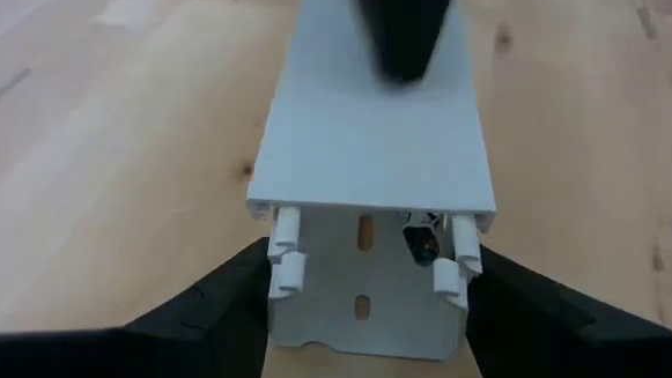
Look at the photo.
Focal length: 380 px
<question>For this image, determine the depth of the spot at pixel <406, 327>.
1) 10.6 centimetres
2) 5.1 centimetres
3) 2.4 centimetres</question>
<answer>1</answer>
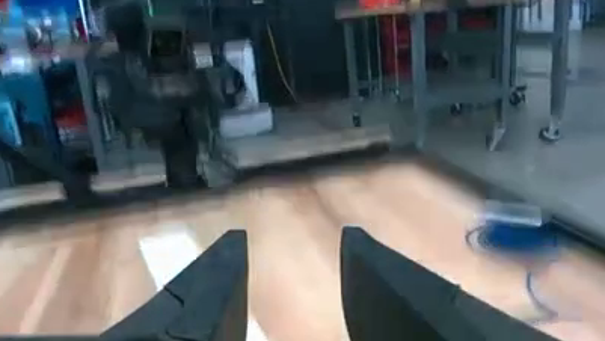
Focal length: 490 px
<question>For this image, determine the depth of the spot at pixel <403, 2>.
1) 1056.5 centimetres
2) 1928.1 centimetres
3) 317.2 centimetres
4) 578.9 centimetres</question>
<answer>3</answer>
